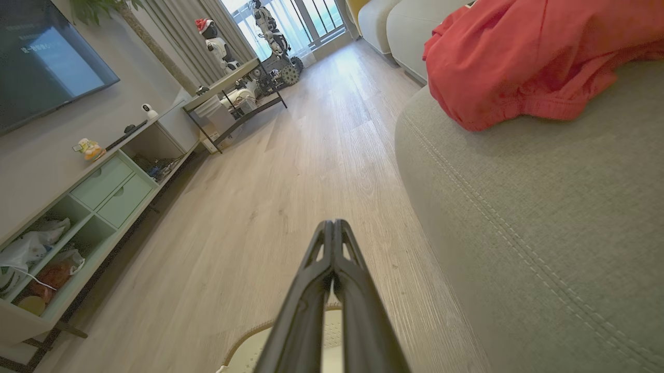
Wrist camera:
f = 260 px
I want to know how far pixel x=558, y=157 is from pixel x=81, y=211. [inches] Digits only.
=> 73.7
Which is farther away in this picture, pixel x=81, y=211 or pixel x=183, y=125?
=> pixel x=183, y=125
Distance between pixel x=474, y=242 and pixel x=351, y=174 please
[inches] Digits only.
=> 31.7
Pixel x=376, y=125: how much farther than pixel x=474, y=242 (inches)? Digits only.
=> 39.9
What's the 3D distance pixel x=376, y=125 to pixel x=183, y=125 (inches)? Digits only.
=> 69.1
